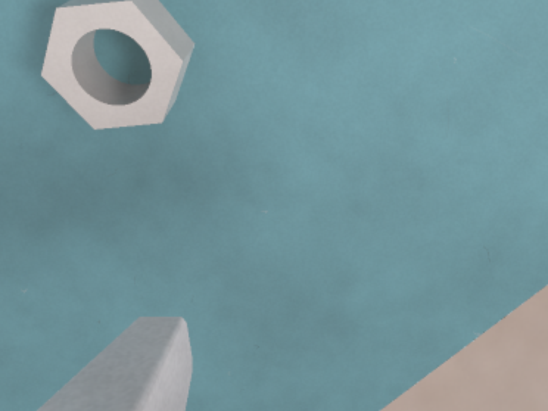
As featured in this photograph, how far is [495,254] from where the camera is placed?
19.8 cm

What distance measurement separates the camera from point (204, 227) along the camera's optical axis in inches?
7.88

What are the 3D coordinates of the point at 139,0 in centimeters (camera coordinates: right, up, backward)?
(-3.3, 5.1, -15.2)

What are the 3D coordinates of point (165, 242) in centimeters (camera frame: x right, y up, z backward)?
(-3.6, -1.2, -20.4)

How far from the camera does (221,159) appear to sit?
187 millimetres

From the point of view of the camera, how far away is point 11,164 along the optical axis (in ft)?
0.633

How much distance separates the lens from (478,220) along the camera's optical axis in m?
0.192

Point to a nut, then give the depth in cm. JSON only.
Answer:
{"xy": [93, 81], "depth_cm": 16.7}

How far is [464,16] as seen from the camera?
6.28 inches

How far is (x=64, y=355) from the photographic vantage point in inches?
9.18

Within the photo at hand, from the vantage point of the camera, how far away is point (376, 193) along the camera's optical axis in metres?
0.189
